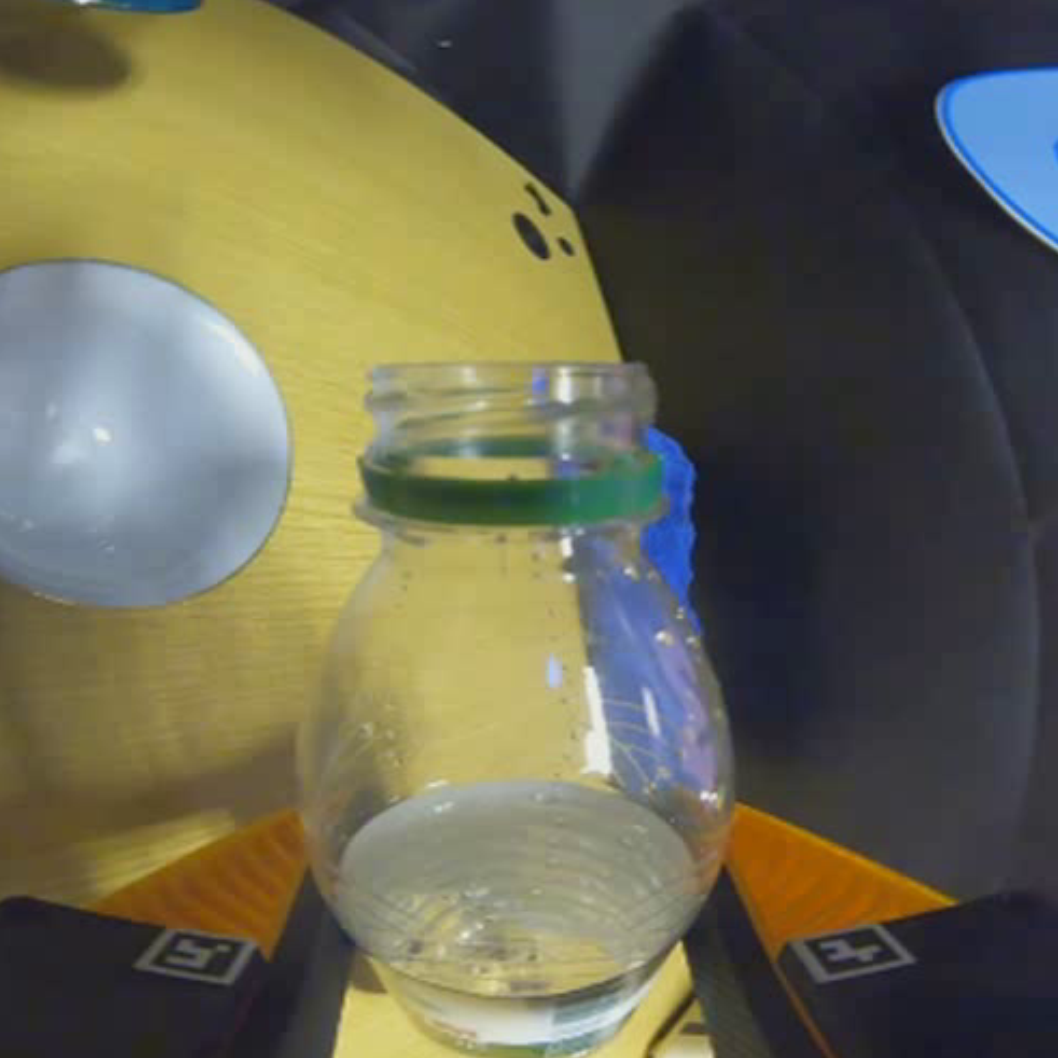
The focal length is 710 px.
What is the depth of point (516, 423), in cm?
7.9
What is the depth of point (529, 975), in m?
0.092
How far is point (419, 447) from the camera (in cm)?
8.1
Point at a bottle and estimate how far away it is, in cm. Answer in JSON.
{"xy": [516, 733], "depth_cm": 8.7}
